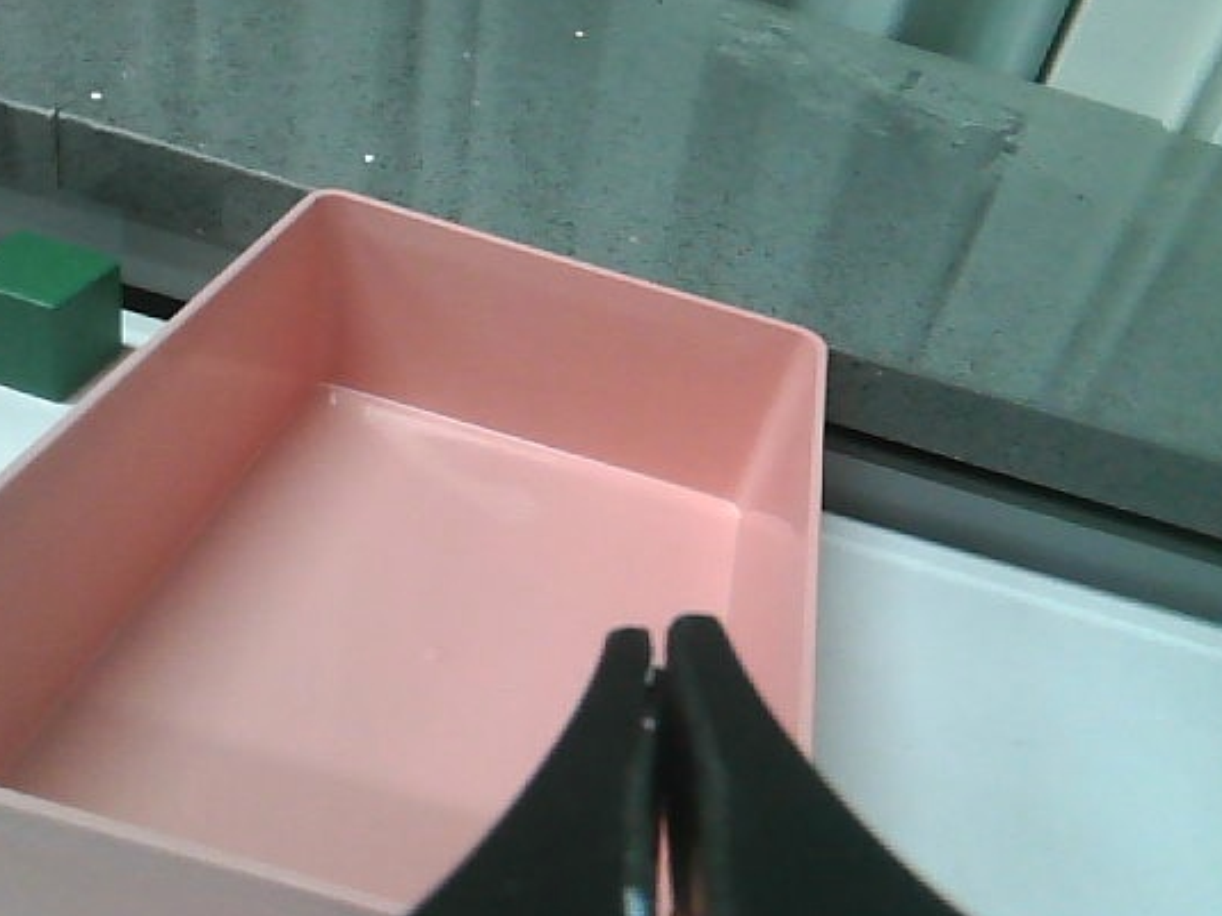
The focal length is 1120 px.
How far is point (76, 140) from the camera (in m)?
0.52
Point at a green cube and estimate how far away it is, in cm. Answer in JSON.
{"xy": [35, 302], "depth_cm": 47.8}
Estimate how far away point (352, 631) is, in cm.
42.8
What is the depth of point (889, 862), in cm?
7.3
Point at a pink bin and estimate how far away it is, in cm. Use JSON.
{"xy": [275, 620], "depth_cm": 42.4}
